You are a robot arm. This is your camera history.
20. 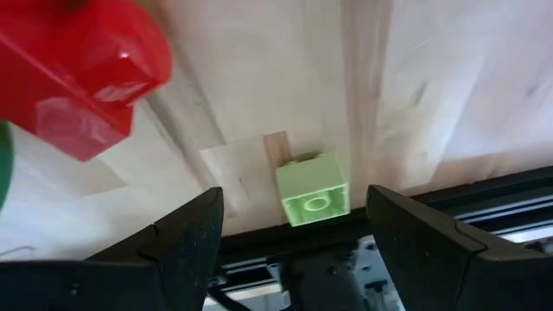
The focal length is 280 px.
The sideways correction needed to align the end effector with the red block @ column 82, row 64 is 0.057 m to the left.
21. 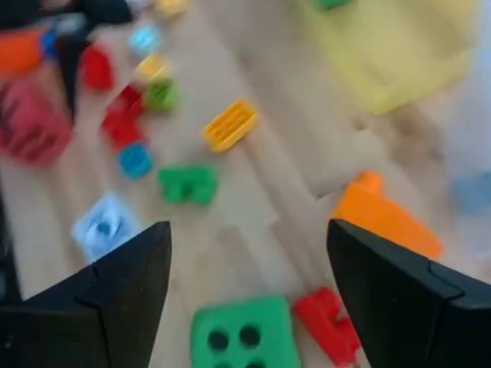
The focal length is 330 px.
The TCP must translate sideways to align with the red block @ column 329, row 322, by 0.081 m to the right.
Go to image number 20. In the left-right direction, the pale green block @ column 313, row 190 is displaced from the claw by 0.008 m to the right.
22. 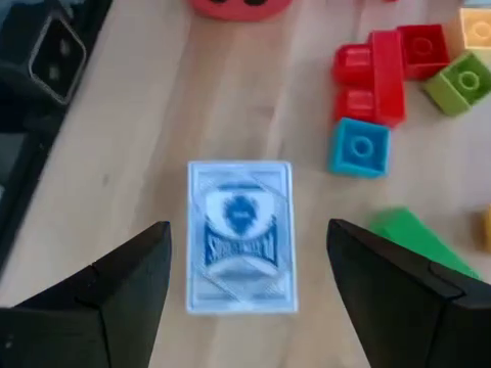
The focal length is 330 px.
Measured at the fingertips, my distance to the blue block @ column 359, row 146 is 0.137 m.
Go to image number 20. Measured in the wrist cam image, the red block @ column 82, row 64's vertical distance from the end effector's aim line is 0.052 m up.
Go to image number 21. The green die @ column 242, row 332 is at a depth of 0.258 m.
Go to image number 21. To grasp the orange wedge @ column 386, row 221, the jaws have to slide right.
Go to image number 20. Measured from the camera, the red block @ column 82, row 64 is 0.067 m away.
